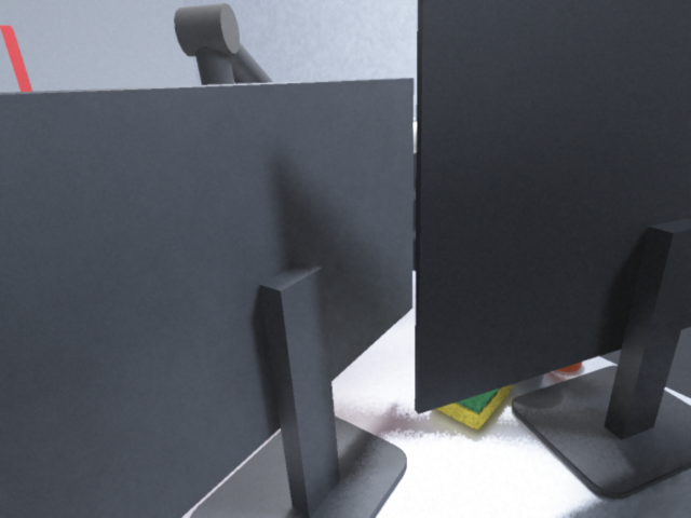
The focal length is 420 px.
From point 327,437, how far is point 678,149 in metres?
0.461

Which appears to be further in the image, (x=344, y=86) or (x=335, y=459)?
(x=335, y=459)

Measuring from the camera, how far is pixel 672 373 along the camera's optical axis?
1.888 metres

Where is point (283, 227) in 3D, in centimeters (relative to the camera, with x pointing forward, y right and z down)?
(37.4, -5.5, -2.8)

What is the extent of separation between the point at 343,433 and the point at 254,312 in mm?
277

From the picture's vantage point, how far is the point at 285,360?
37.6 cm

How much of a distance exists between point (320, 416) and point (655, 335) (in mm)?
380

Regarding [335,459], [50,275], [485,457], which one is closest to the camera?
[50,275]

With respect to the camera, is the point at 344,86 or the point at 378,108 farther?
the point at 378,108

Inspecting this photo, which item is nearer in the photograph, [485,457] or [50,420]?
[50,420]

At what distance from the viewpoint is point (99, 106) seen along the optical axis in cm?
23.6

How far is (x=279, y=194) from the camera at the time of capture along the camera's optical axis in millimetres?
362

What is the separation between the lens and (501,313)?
0.412 meters

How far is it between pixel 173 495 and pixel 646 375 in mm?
511

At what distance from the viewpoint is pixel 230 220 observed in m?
0.325

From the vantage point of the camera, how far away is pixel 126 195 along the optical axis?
0.257 m

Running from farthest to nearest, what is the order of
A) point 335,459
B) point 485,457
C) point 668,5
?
point 485,457
point 335,459
point 668,5

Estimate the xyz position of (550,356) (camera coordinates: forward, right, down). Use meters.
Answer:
(0.460, 0.223, 0.107)

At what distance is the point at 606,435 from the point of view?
1.733ft

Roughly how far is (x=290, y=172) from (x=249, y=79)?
0.551 m

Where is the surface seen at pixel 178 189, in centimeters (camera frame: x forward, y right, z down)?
(28.4, -11.3, -4.7)

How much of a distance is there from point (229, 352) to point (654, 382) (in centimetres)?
49.3

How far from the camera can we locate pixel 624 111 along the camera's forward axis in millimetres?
379
